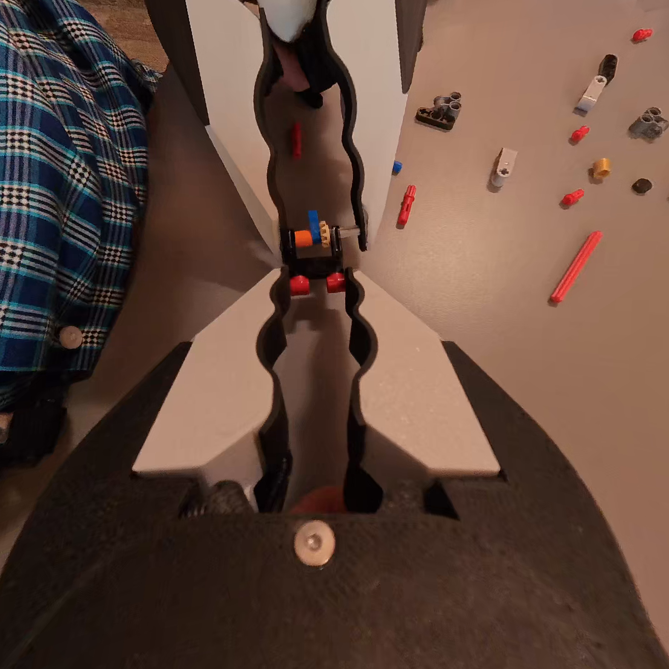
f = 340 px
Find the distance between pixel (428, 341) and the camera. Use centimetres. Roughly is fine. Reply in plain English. The z-distance from the camera to pixel (428, 341) is 10 cm.
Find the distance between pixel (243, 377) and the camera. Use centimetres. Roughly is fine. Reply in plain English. The z-distance from the camera to pixel (243, 377) is 8 cm.
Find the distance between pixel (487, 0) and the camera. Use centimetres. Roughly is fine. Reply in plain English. The z-distance from the camera to pixel (487, 0) is 23 cm.
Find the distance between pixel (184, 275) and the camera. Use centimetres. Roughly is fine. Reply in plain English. The z-distance from the camera to pixel (184, 275) is 17 cm.
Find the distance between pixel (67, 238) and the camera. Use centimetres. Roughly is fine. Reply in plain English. The z-distance from the camera to pixel (67, 238) is 13 cm.
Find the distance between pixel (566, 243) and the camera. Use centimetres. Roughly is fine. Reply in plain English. The z-distance from the camera to pixel (566, 243) is 18 cm.
